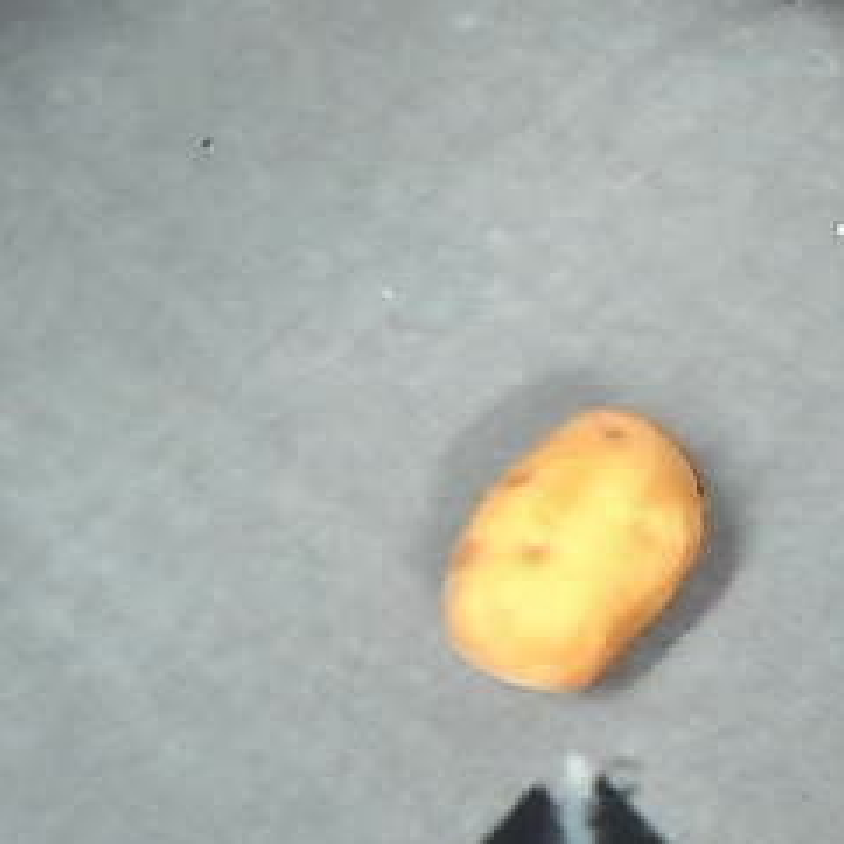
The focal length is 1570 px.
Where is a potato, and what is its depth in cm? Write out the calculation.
Location: (576, 544)
Endpoints: (467, 660), (678, 449)
Size in pixels = √((678 − 467)² + (660 − 449)²) = 298 px
Real size ≈ 8.8 cm
Depth = focal length × real size / size in pixels = 1570 × 8.8 / 298 = 46.4 cm
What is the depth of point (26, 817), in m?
0.461
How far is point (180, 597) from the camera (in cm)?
49.0
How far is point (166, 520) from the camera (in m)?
0.500
